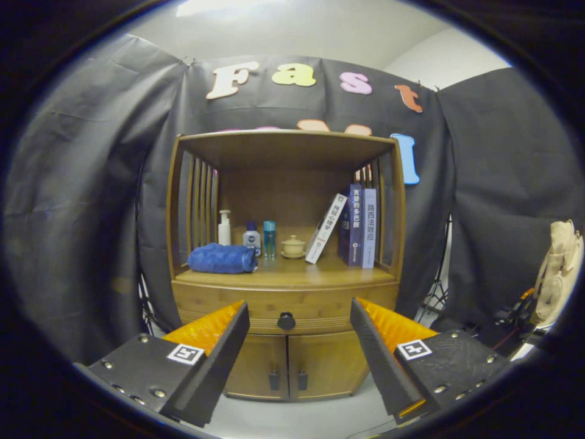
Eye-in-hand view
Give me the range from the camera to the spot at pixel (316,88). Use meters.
The distance between the lens and the spot at pixel (316,88) is 0.791 m.
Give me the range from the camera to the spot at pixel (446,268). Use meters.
The distance between the lens and the spot at pixel (446,268) is 0.993 m.
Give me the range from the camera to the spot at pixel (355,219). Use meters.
The distance between the lens and the spot at pixel (355,219) is 0.559 m.
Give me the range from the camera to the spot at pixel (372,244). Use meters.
The distance between the lens and the spot at pixel (372,244) is 0.528 m.
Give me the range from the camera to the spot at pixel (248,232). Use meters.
The distance between the lens and the spot at pixel (248,232) is 0.683 m.
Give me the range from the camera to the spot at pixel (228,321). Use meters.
The distance between the lens and the spot at pixel (228,321) is 0.108 m.
